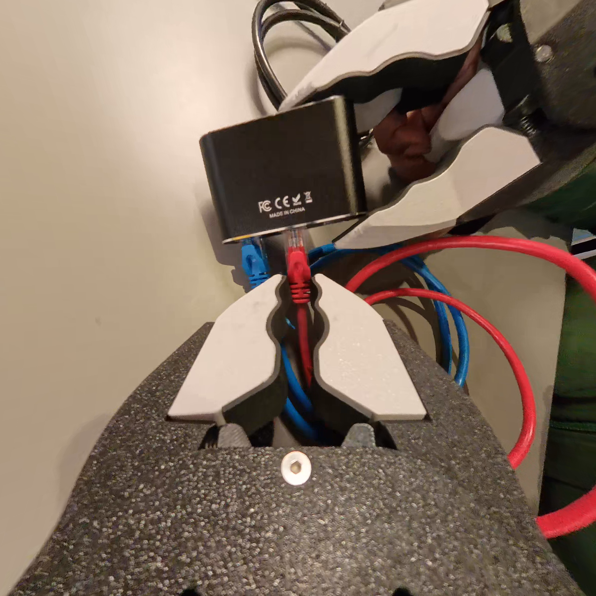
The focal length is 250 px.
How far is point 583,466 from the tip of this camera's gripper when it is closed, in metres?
0.269

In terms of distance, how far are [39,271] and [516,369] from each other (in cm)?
26.6

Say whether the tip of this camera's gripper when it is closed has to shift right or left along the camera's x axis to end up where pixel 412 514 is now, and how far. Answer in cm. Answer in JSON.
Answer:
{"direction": "right", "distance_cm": 2.0}

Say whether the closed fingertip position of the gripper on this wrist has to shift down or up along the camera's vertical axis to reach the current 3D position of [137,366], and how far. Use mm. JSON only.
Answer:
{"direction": "down", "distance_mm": 43}

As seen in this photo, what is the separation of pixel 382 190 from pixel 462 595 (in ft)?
0.720

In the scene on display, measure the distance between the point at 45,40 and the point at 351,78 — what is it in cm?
16.5

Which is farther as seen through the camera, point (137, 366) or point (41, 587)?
point (137, 366)

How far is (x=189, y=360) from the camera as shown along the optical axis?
7.7 cm

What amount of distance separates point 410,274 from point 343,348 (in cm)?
14.3

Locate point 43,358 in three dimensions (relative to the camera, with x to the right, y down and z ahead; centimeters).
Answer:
(-10.9, 2.6, 10.8)

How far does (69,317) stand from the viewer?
0.373ft

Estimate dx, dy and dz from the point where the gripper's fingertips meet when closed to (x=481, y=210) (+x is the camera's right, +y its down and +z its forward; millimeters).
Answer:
(83, -29, -31)

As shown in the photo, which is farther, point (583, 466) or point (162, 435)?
point (583, 466)

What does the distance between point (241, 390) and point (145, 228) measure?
0.365 ft

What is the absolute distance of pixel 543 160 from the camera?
0.355 feet

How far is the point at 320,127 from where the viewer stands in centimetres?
11.1

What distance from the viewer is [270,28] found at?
178mm

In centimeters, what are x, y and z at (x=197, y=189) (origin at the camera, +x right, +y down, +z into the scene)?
(-6.0, -6.4, 14.8)

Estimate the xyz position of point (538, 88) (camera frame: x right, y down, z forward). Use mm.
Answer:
(99, -86, 103)

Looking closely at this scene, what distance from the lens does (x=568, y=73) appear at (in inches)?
3.93

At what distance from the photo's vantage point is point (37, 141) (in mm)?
123

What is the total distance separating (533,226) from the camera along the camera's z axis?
28.5 cm

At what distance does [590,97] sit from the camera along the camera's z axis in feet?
0.329

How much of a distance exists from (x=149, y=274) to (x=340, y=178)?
0.349ft

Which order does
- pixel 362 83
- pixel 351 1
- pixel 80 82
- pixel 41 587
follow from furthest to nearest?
pixel 351 1
pixel 80 82
pixel 362 83
pixel 41 587

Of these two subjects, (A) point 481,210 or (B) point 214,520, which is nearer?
(B) point 214,520

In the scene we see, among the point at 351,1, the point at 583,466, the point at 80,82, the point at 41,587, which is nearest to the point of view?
the point at 41,587
